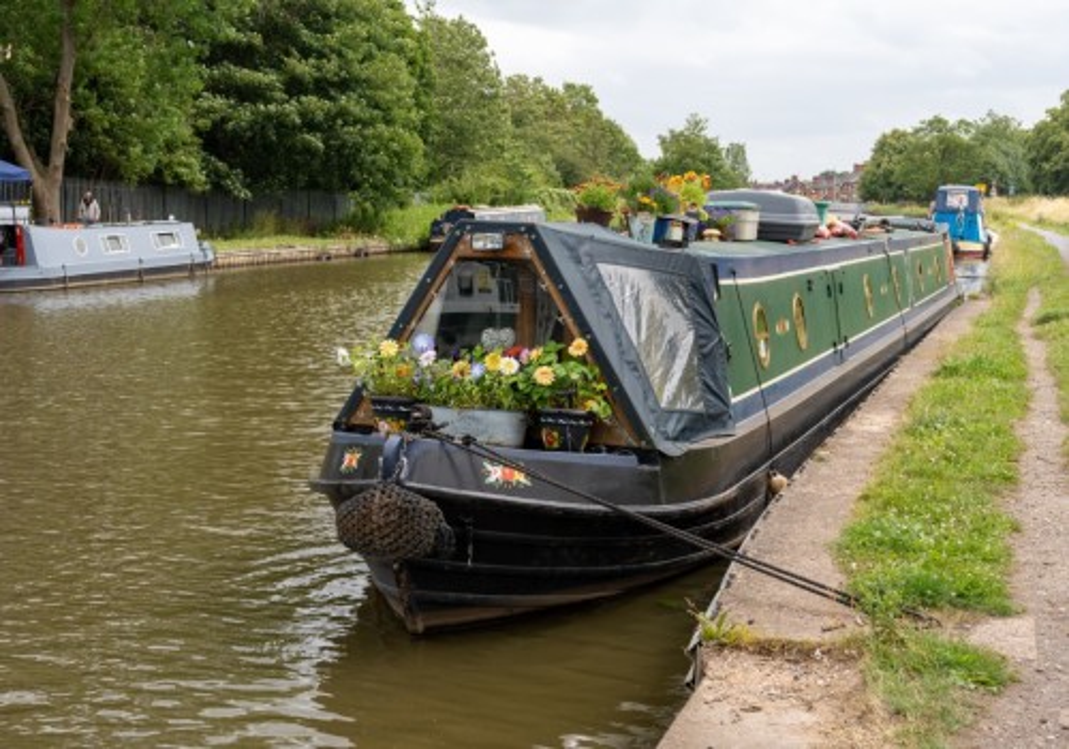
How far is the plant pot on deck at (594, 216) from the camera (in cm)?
1057.8
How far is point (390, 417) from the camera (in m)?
8.031
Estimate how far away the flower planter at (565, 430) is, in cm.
783.6
